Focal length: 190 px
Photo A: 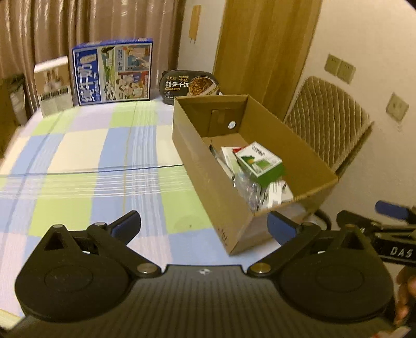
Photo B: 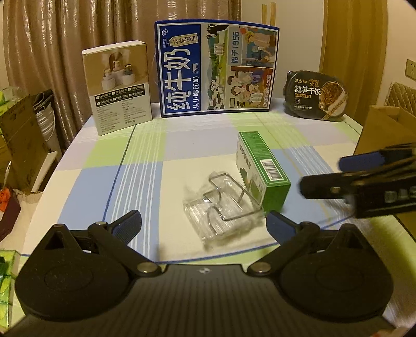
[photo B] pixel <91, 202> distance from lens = 8.9 inches
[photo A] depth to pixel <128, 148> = 18.1 inches
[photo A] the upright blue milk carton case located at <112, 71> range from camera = 21.1 inches
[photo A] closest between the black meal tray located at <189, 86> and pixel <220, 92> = the black meal tray located at <189, 86>
